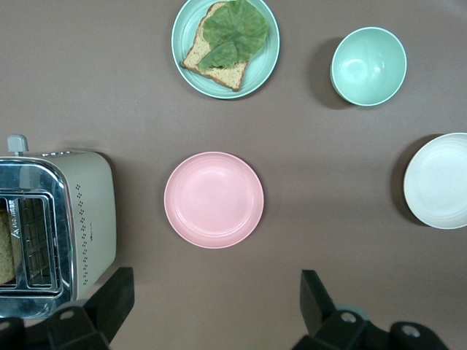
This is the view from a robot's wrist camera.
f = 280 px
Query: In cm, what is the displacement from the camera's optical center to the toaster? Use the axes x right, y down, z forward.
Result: -25.5, 2.9, 40.1
